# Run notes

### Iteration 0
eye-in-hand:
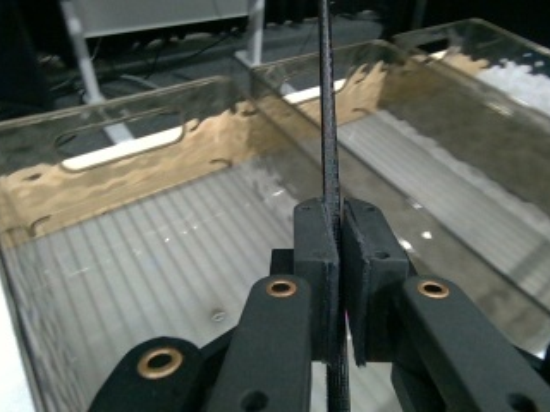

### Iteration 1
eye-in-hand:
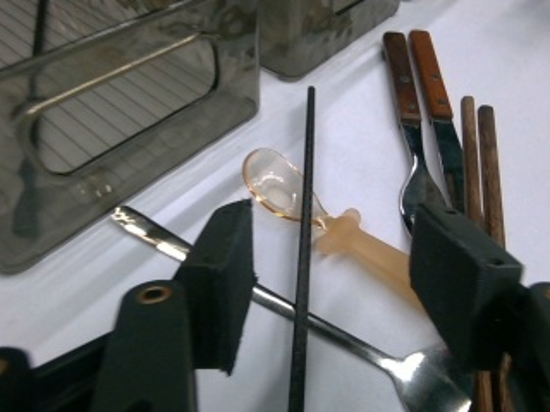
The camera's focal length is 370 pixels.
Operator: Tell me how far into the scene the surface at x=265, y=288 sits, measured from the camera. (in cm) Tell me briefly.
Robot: Close to 15.5cm.
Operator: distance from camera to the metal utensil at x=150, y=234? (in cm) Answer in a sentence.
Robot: It's 17.0cm away.
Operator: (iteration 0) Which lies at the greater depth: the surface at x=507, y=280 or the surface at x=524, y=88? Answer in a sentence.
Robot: The surface at x=524, y=88, it's more distant.
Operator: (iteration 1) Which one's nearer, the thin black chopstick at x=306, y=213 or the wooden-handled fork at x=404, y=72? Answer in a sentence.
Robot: Pretty sure it's the thin black chopstick.
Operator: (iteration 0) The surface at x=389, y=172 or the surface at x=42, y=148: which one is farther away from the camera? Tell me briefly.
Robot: The surface at x=389, y=172, by depth.
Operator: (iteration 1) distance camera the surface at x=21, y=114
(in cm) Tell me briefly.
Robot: Around 12.1cm.
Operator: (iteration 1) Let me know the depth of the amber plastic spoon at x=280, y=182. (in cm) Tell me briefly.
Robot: 18.9cm or so.
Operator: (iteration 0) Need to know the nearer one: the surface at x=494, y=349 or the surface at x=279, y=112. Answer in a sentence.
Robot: That would be the surface at x=494, y=349.
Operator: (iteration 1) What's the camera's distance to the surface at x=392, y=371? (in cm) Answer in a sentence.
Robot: That's 13.6cm.
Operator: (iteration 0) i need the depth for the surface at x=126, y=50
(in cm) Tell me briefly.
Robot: Estimated at 178.2cm.
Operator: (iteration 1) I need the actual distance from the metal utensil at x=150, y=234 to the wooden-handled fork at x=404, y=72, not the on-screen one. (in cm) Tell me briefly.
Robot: Somewhere around 18.4cm.
